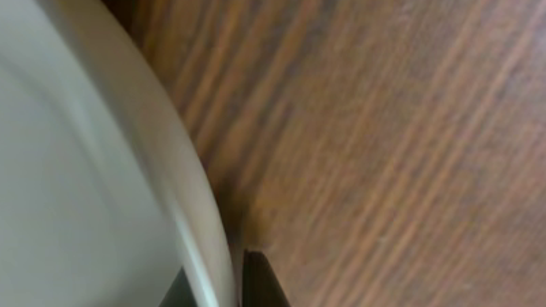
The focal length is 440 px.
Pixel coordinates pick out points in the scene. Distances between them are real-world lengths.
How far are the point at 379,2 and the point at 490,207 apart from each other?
4.5 cm

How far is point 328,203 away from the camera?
3.80 inches

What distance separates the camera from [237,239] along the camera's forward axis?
102mm

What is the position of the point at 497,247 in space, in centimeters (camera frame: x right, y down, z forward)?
(4.4, 1.8, 9.4)

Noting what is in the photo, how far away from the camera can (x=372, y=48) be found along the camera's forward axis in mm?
84

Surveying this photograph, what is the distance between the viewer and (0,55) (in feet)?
0.287

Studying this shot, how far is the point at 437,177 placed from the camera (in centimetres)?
9.1

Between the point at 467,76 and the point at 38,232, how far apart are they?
101 millimetres

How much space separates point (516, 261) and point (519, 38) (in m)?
0.044

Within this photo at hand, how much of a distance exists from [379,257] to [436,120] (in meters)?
0.032

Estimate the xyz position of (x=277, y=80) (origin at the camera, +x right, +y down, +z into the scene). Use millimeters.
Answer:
(1, -15, 89)

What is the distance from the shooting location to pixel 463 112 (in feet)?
0.283

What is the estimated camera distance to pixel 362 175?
0.093 meters

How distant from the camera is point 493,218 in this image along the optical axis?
92 mm

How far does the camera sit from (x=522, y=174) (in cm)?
8.9

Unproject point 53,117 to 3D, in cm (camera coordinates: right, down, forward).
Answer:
(-4.8, -0.8, 9.1)

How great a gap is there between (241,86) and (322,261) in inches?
1.68

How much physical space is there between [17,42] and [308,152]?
0.214 ft
